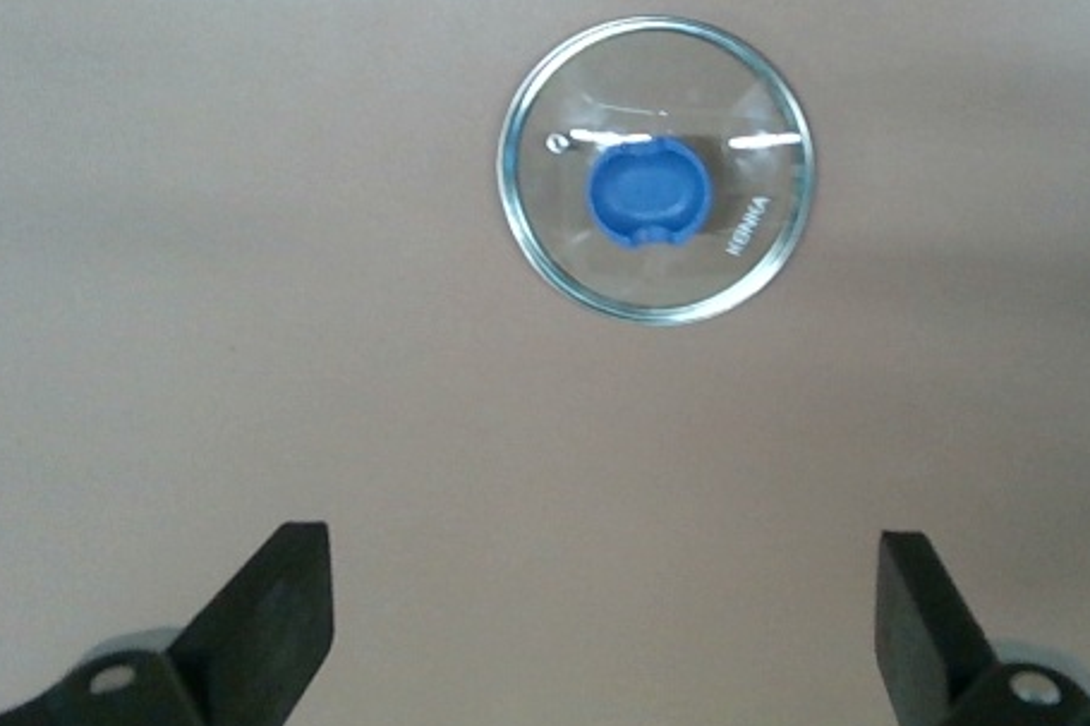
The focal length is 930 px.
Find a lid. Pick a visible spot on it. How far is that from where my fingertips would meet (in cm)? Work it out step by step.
Where the fingertips would meet: pixel (605, 584), depth ≈ 16.4 cm
Lid: pixel (652, 161), depth ≈ 46.5 cm
Ahead = object depth - fingertip depth = 46.5 - 16.4 = 30.1 cm
Right of the fingertips ≈ 0.5 cm
Down from the fingertips ≈ -9.8 cm
Distance = √(ahead² + right² + down²) = √(30.1² + 0.5² + (-9.8)²) = 31.7 cm
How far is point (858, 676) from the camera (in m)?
0.59
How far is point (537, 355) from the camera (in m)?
0.55
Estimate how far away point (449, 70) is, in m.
0.52
